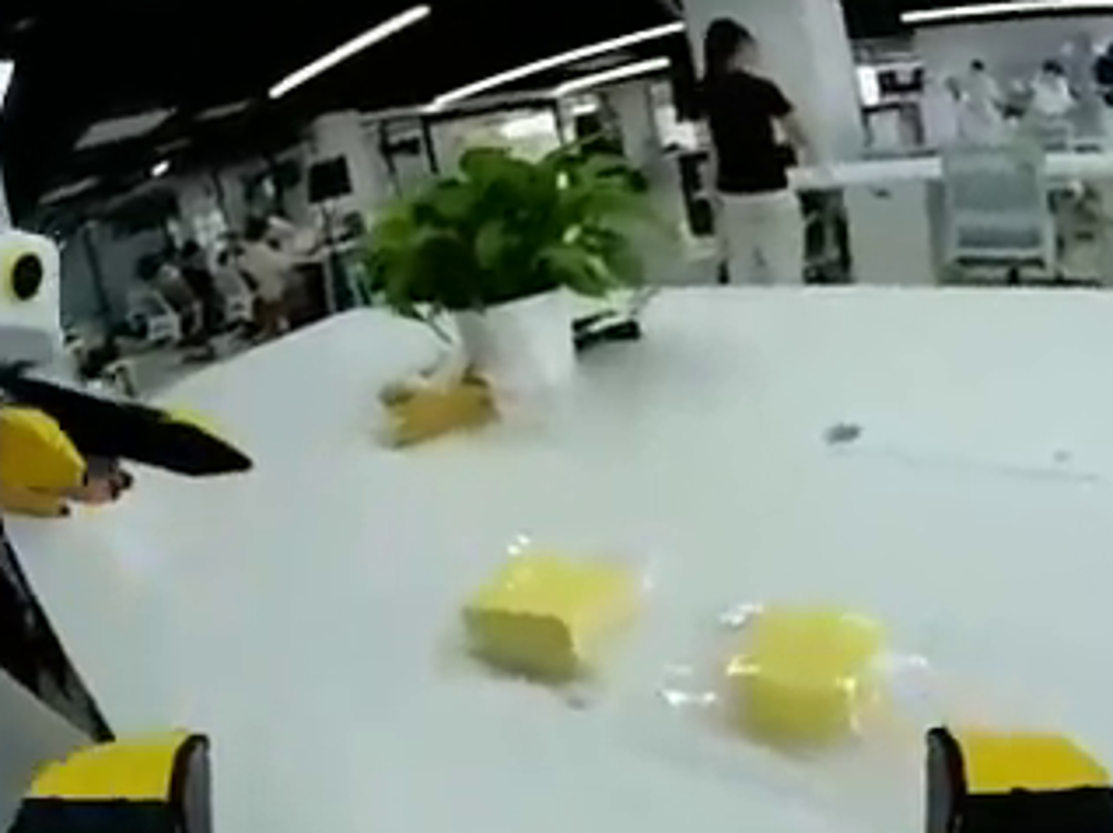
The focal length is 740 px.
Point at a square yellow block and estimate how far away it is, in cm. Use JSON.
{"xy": [544, 614], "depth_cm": 42.6}
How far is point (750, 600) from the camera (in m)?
0.46
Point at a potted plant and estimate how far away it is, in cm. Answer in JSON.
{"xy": [505, 236], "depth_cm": 84.2}
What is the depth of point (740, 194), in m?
3.15
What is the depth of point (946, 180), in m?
2.81
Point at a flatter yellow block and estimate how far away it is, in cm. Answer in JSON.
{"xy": [799, 677], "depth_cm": 33.2}
